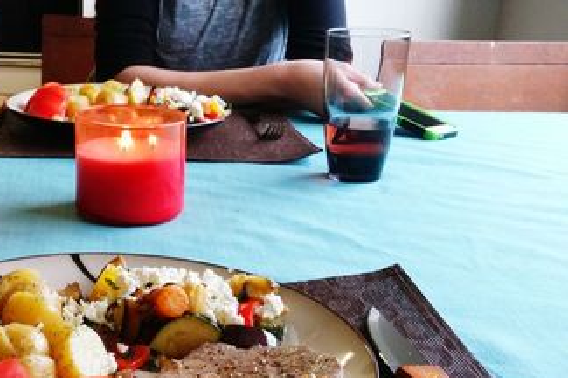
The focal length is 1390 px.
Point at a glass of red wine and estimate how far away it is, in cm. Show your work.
Position in the image: (362, 98)
Opposite edges: (352, 181), (371, 28)
Size in pixels = sqrt((371 - 352)^2 + (181 - 28)^2) = 154 px
Physical size: about 14.5 cm
Distance = focal length * physical size / size in pixels = 1390 * 14.5 / 154 = 130.9 cm
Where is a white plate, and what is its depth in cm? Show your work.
Position in the image: (27, 95)
Opposite edges: (7, 105), (224, 119)
Size in pixels = sqrt((224 - 7)^2 + (119 - 105)^2) = 217 px
Physical size: about 23.6 cm
Distance = focal length * physical size / size in pixels = 1390 * 23.6 / 217 = 151.2 cm
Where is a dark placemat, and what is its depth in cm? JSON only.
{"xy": [62, 139], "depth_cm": 141.7}
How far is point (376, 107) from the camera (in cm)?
132.0
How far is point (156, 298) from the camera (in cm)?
91.4
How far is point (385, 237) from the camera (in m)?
1.17
